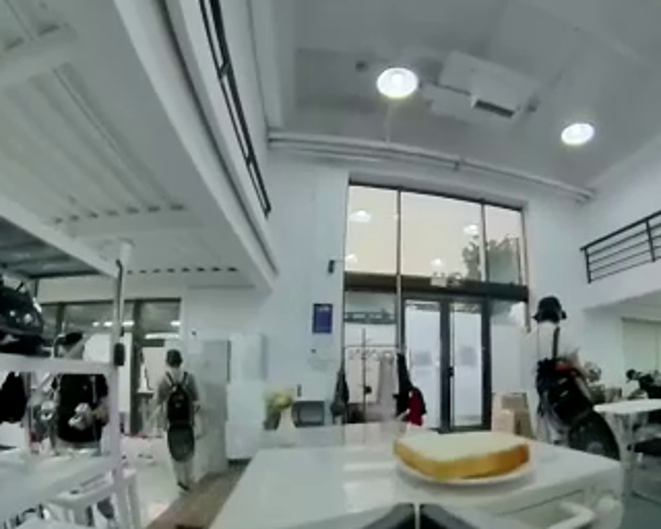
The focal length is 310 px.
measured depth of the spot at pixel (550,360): 5.4 feet
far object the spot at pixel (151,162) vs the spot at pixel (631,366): The spot at pixel (631,366)
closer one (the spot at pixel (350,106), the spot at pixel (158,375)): The spot at pixel (158,375)
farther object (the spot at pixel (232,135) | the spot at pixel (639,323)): The spot at pixel (639,323)
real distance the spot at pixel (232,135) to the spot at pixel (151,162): 2.0 feet
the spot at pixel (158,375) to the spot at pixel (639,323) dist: 30.2 feet
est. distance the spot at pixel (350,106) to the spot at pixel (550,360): 16.6 feet
